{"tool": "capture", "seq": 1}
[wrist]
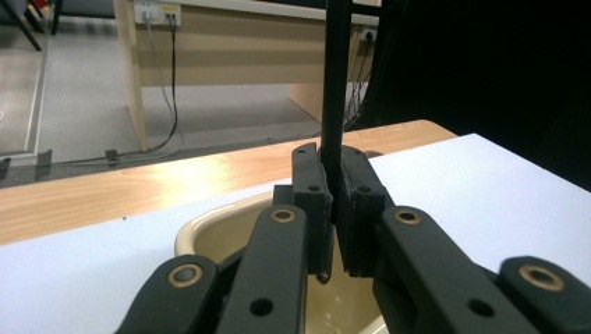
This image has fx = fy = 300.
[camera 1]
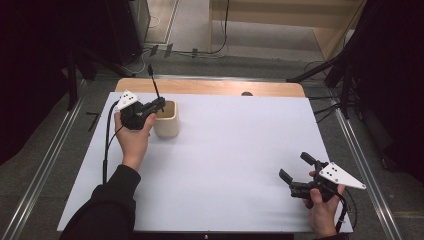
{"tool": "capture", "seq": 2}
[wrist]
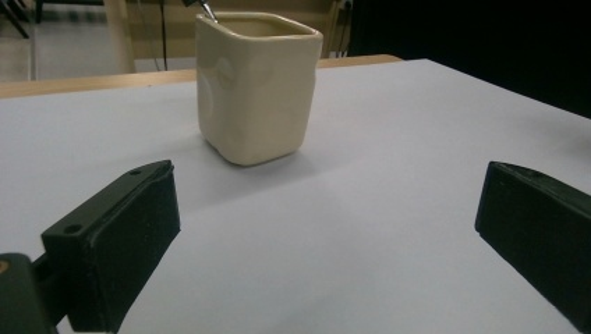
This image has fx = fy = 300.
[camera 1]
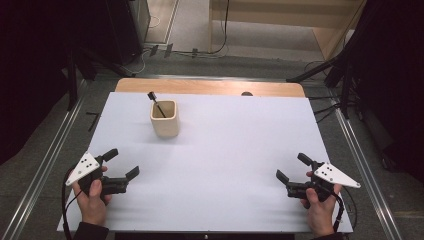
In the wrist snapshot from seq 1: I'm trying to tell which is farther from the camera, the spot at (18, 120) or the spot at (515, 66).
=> The spot at (18, 120)
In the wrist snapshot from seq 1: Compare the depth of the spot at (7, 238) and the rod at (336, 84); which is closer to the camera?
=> The rod at (336, 84)
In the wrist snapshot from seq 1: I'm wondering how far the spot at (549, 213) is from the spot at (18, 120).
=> About 219.3 cm
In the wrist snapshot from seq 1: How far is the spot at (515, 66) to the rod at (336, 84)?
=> About 100.2 cm
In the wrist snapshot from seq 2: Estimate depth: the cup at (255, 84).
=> About 21.1 cm
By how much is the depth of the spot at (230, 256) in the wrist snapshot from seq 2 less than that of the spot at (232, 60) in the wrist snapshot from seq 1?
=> 128.2 cm
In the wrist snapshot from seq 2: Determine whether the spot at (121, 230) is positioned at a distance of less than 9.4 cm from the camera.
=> Yes
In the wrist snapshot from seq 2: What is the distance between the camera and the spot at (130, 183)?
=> About 7.4 cm
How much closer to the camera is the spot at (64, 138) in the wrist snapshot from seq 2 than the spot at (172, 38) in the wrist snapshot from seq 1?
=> 101.4 cm
